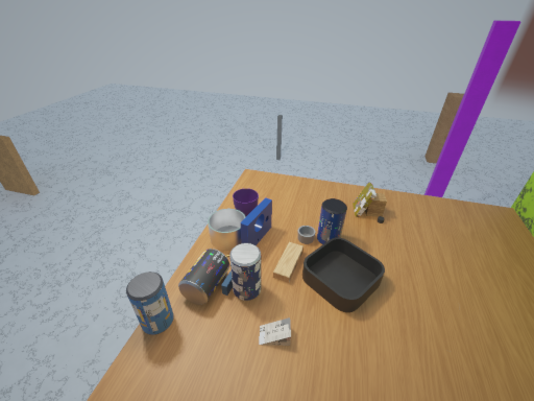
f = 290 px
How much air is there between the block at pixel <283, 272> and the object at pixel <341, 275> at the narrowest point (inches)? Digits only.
0.8

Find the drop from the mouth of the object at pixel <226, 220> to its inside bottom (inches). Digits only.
2.4

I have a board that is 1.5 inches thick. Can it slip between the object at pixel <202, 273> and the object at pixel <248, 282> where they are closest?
No

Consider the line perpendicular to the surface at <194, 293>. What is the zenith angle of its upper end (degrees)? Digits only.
89

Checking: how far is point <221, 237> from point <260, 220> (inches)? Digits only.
4.6

